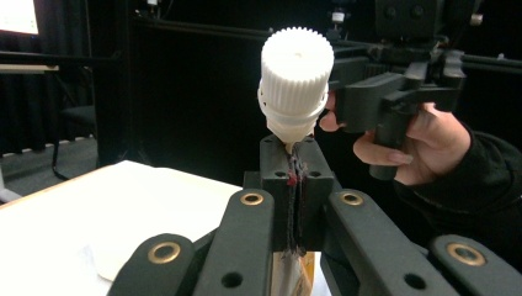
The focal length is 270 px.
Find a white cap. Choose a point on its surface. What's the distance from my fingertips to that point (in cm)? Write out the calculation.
Where the fingertips would meet: pixel (283, 165), depth ≈ 11.4 cm
White cap: pixel (298, 52), depth ≈ 8.0 cm
Ahead = object depth - fingertip depth = 8.0 - 11.4 = -3.4 cm
Right of the fingertips ≈ 0.2 cm
Down from the fingertips ≈ -3.6 cm
Total distance = √(ahead² + right² + down²) = √((-3.4)² + 0.2² + (-3.6)²) = 5.0 cm
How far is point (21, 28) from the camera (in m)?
1.23
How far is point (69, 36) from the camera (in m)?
2.17
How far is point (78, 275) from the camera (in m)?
0.31
